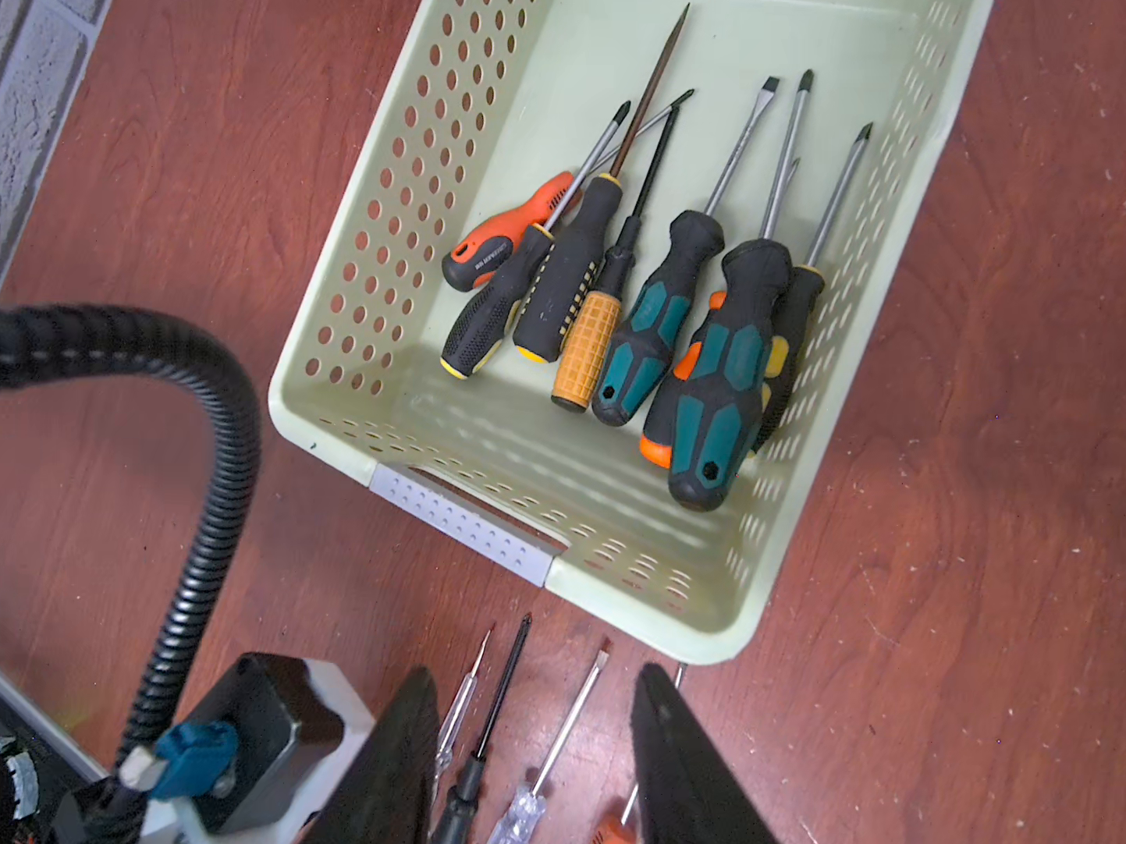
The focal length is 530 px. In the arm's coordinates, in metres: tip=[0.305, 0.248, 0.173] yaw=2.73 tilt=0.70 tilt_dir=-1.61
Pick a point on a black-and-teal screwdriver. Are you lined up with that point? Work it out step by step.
Black-and-teal screwdriver: at (717, 409)
Going straight down, the gripper lands at: (624, 611)
Gap right in the image ≈ 0.033 m
Gap up in the image ≈ 0.066 m
Image right, in the arm's axes = (cos(yaw), sin(yaw)) = (cos(2.73), sin(2.73)) = (-0.916, 0.400)
Image up, in the arm's axes = (-sin(yaw), cos(yaw)) = (-0.400, -0.916)
Move = gap right × image right + gap up × image up = 0.033 × (-0.916, 0.400) + 0.066 × (-0.400, -0.916) = (-0.057, -0.047) m
New position = tip + move = (0.305, 0.248) + (-0.057, -0.047) = (0.248, 0.201) m
Length of the move = √((-0.057)² + (-0.047)²) = 0.074 m
Lined up (within 0.02 m)? 0.074 ≥ 0.02, so no
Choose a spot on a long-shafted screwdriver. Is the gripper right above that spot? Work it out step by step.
Long-shafted screwdriver: at (478, 331)
Going straight down, the gripper lands at: (624, 611)
Gap right in the image ≈ -0.080 m
Gap up in the image ≈ 0.113 m
Image right, in the arm's axes = (cos(yaw), sin(yaw)) = (cos(2.73), sin(2.73)) = (-0.916, 0.400)
Image up, in the arm's axes = (-sin(yaw), cos(yaw)) = (-0.400, -0.916)
Move = gap right × image right + gap up × image up = -0.080 × (-0.916, 0.400) + 0.113 × (-0.400, -0.916) = (0.028, -0.136) m
New position = tip + move = (0.305, 0.248) + (0.028, -0.136) = (0.333, 0.112) m
Length of the move = √(0.028² + (-0.136)²) = 0.139 m
Lined up (within 0.02 m)? 0.139 ≥ 0.02, so no
